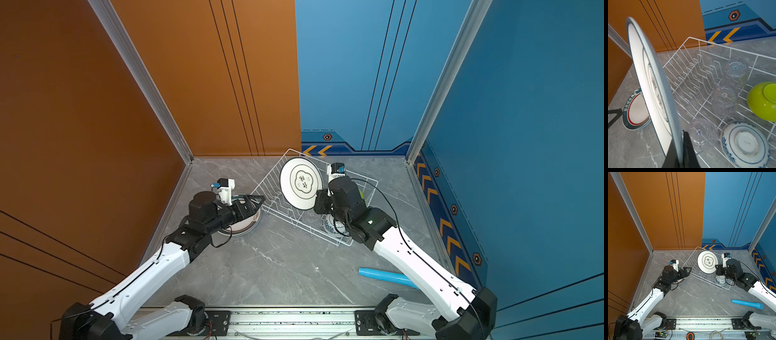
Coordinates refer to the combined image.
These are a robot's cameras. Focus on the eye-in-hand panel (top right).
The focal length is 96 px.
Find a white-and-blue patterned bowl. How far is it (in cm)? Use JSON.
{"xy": [745, 142], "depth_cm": 22.8}
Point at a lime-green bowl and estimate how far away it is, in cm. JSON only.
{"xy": [771, 101], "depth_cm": 24.4}
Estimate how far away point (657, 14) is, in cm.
49.5
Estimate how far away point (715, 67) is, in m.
0.456
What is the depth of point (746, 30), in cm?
45.6
